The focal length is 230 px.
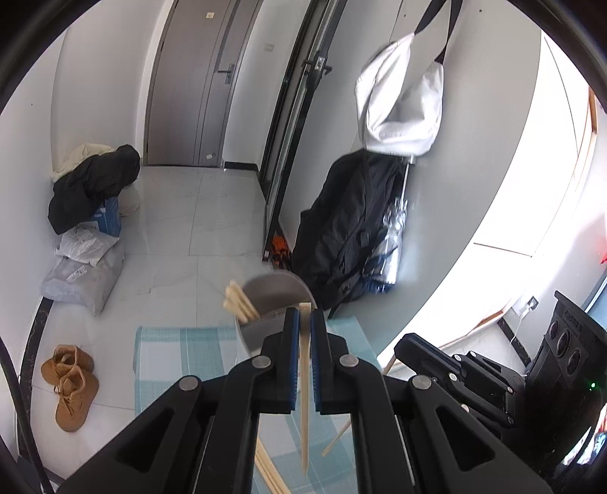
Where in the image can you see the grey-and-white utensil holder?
(273, 293)

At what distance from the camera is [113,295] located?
77.8cm

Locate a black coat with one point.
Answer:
(95, 182)

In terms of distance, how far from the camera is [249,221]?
1.531 meters

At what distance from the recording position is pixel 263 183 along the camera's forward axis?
2104 mm

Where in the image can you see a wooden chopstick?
(304, 399)

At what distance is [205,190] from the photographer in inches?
68.58

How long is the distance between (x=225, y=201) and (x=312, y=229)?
120.1cm

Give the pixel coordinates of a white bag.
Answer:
[398,103]

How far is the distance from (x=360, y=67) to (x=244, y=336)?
3.047 feet

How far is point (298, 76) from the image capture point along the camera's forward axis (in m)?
1.451

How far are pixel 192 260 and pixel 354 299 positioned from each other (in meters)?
0.849

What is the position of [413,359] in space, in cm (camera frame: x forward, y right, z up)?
(14.4, 7.9, -7.2)

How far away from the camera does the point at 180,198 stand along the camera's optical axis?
1.539 m

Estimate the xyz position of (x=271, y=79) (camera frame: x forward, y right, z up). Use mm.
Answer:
(1752, -302, 1720)

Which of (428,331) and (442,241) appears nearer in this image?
(442,241)

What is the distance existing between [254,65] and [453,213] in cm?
224.5

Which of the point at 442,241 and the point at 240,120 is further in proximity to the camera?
the point at 240,120

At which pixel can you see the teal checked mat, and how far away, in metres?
[182,350], 0.342 metres

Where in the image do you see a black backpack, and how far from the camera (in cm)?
(349, 228), 50.1 cm

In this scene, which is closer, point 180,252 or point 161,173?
point 180,252

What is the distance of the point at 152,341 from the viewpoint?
0.330 metres

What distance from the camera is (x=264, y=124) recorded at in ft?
6.735
